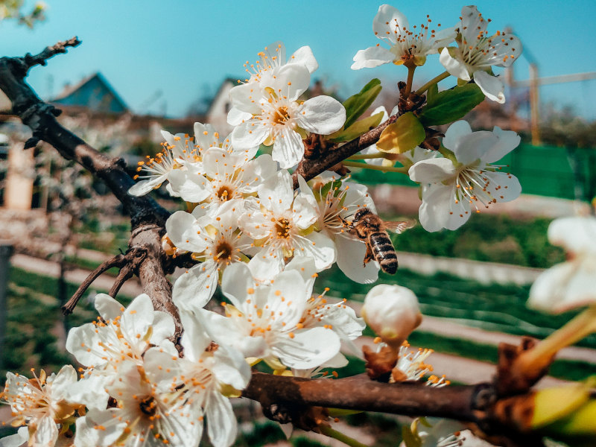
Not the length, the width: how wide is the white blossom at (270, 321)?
In reality, the white blossom at (270, 321) is 0.9 inches wide.
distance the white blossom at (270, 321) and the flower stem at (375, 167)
The actual distance between the white blossom at (270, 321) and the flower stem at (375, 167) is close to 1.6 inches.
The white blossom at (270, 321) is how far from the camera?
In this image, the depth of the white blossom at (270, 321) is roughly 4.3 inches.
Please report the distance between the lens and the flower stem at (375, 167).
The z-distance from the camera to the flower stem at (375, 167) is 5.2 inches.
